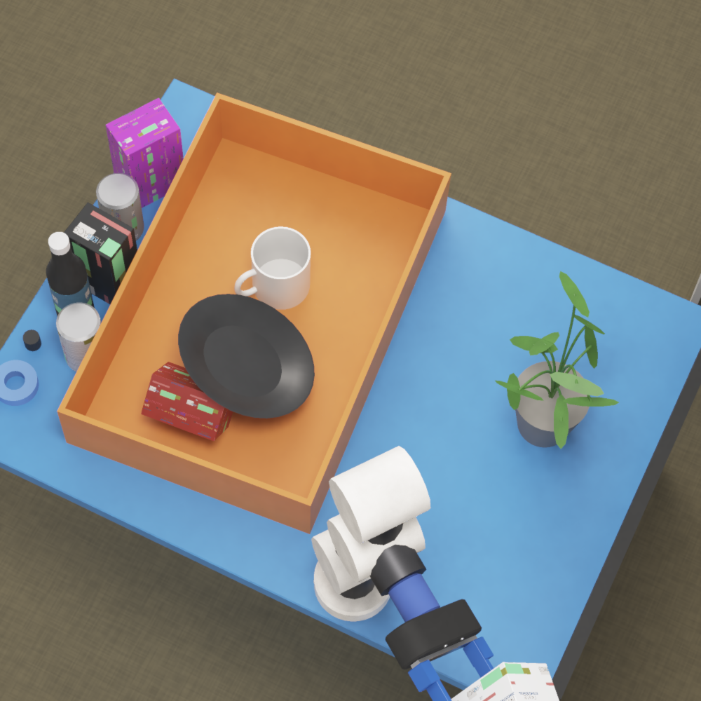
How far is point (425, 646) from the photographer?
2204 millimetres

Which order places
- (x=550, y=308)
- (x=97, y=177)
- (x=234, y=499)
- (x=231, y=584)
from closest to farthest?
(x=234, y=499) → (x=550, y=308) → (x=231, y=584) → (x=97, y=177)

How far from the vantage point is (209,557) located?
2.681m

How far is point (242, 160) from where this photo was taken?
297.5 cm

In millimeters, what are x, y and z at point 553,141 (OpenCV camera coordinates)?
(423, -434, 3756)

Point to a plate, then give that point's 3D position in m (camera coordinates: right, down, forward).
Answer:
(246, 355), at (-0.159, 0.008, 2.757)

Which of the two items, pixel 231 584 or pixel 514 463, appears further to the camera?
pixel 231 584

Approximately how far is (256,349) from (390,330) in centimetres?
20.7

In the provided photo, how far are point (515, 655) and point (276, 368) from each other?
0.564m

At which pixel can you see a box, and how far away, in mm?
(184,404), 2694 mm

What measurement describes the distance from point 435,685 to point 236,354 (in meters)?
0.734

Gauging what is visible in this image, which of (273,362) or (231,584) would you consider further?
(231,584)

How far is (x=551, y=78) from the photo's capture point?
3824 mm

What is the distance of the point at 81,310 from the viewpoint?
2.716 meters

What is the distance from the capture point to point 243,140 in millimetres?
2975

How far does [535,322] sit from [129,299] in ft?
2.106

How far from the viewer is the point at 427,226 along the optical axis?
2.798 metres

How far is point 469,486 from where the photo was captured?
8.996 feet

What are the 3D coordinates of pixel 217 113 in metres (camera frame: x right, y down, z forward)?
(-0.214, -0.382, 2.907)
